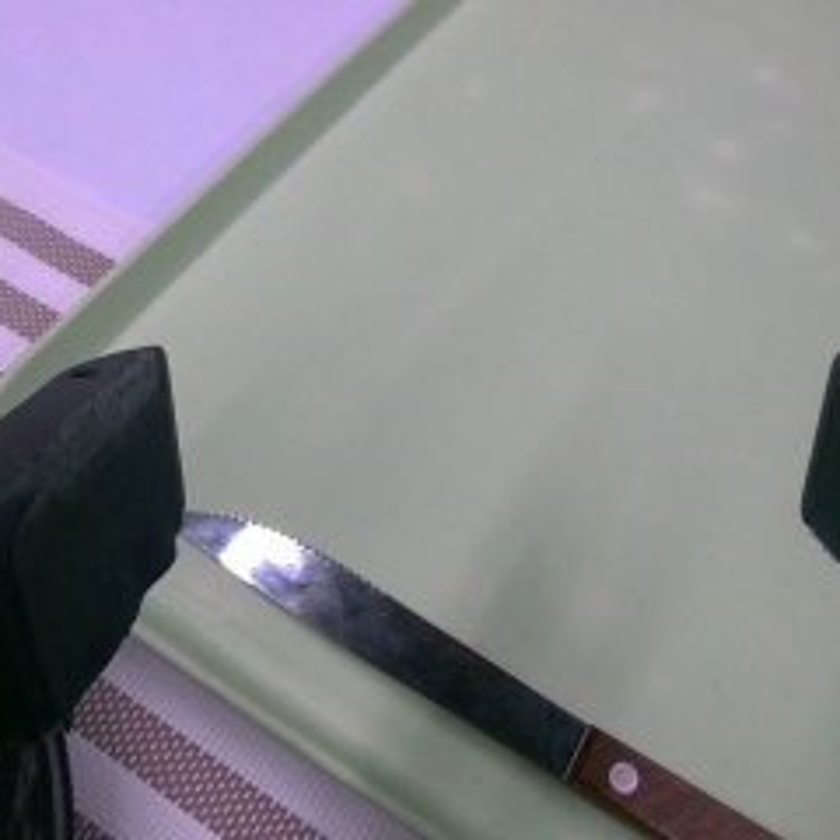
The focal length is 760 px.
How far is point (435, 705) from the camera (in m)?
0.17
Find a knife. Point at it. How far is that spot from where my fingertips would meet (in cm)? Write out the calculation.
Where the fingertips would meet: at (474, 387), depth ≈ 10.8 cm
Knife: at (435, 673), depth ≈ 17.0 cm
Ahead = object depth - fingertip depth = 17.0 - 10.8 = 6.2 cm
Right of the fingertips ≈ -0.6 cm
Down from the fingertips ≈ 6.1 cm
Straight-line distance = √(ahead² + right² + down²) = √(6.2² + (-0.6)² + 6.1²) = 8.7 cm
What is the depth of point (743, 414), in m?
0.21
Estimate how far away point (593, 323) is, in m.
0.22
